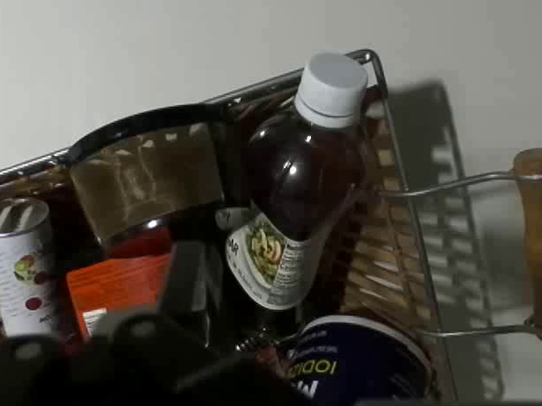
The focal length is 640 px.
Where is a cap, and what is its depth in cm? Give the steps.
Pixel: (335, 76)
Edges: (322, 126), (340, 54)
Span in pixels = √((340 − 322)² + (126 − 54)²) = 74 px
Actual span ≈ 3.5 cm
Distance = focal length × actual span / span in pixels = 640 × 3.5 / 74 = 30.3 cm
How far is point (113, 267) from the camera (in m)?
0.367
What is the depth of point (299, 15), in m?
0.410
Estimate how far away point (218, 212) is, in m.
0.307
